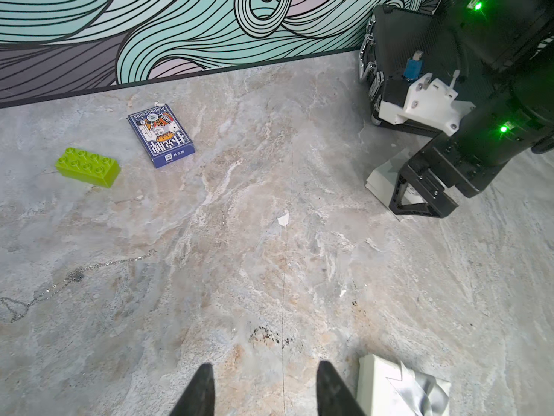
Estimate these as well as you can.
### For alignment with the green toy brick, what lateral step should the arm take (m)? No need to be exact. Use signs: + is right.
-0.23

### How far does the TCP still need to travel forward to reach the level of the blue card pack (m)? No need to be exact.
0.31

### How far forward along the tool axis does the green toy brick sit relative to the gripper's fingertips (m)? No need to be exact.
0.25

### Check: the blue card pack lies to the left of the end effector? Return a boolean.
True

